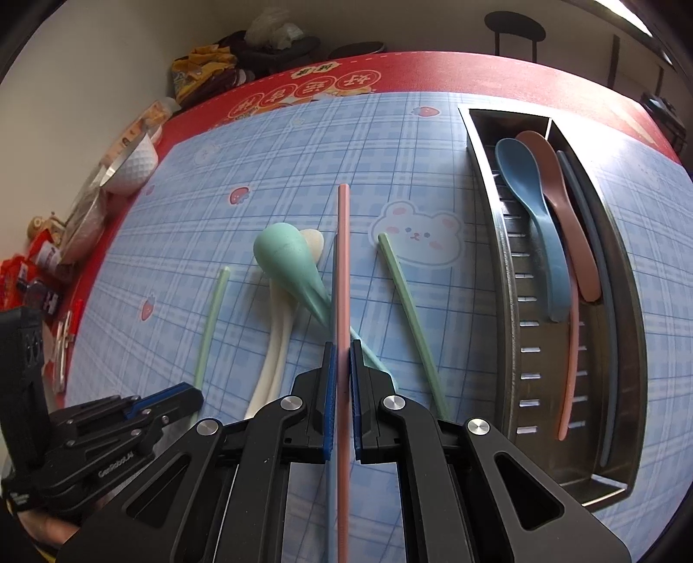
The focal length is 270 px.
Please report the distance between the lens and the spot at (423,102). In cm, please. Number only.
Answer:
24.5
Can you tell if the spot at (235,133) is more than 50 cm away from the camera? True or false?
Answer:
False.
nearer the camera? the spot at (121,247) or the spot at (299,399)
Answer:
spot at (299,399)
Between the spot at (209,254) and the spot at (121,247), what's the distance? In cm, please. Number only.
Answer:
24.7
